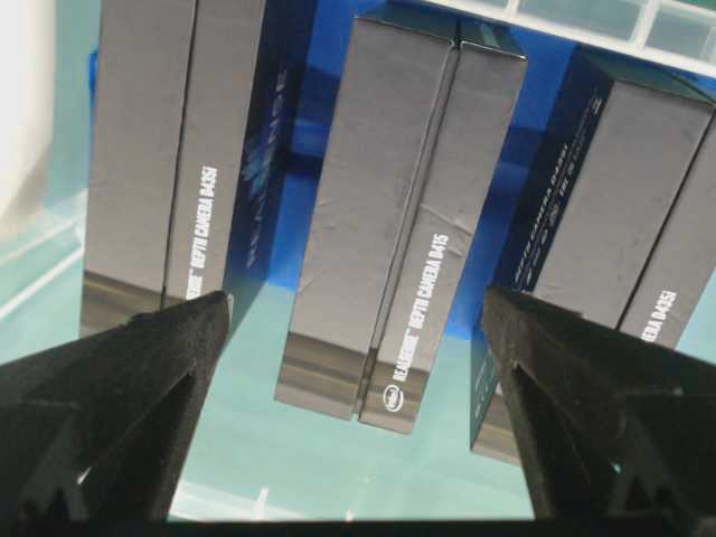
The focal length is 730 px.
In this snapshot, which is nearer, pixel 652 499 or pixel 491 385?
pixel 652 499

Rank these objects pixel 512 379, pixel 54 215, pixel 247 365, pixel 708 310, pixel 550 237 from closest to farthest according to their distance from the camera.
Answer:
pixel 512 379, pixel 550 237, pixel 54 215, pixel 708 310, pixel 247 365

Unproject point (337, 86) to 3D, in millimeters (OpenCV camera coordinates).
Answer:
(-7, -83, 311)

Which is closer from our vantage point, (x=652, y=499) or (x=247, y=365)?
(x=652, y=499)

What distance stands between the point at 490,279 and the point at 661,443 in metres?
0.259

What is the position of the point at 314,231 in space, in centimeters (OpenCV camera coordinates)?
(-1.3, -1.7, 24.8)

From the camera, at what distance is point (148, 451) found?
0.406 feet

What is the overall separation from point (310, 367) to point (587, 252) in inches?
4.18

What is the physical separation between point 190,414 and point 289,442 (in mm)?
306

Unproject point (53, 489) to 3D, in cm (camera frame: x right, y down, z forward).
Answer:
(-3.4, 2.4, 8.2)

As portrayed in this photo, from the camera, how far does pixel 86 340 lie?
0.376 feet

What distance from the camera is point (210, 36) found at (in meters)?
0.227

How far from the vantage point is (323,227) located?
0.247m

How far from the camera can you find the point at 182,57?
230 millimetres

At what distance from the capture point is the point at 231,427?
434 millimetres

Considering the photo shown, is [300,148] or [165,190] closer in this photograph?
[165,190]

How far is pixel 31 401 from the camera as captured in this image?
91 millimetres

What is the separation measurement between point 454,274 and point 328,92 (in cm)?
11.2

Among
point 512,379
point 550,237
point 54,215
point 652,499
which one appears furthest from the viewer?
point 54,215

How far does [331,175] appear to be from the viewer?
9.41 inches

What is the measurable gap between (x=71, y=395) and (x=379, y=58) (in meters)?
0.159

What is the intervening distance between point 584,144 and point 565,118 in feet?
0.151

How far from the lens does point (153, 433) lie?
12.6 centimetres
